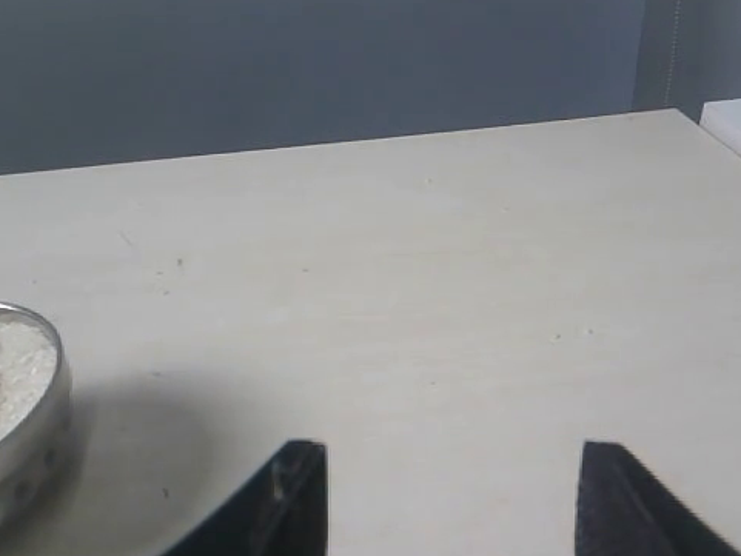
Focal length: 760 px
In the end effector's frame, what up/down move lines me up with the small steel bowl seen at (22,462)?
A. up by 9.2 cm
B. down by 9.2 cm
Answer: B. down by 9.2 cm
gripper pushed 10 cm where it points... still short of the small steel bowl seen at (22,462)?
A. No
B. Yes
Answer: B. Yes
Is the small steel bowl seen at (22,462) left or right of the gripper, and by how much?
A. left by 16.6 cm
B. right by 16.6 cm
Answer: A. left by 16.6 cm
